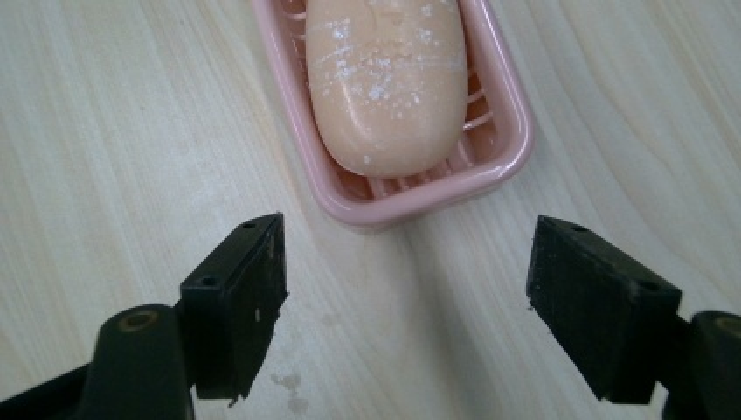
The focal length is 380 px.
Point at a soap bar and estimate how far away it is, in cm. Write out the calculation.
Location: (385, 44)
Opposite edges: (310, 89), (467, 89)
Size in pixels = 467 - 310 = 157 px
Actual size ≈ 5.6 cm
Distance = focal length · actual size / size in pixels = 380 · 5.6 / 157 = 13.6 cm
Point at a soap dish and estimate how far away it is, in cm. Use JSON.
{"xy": [366, 202], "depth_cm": 13.9}
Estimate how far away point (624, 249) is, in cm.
16.3
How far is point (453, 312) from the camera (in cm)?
16.4
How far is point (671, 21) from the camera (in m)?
0.169
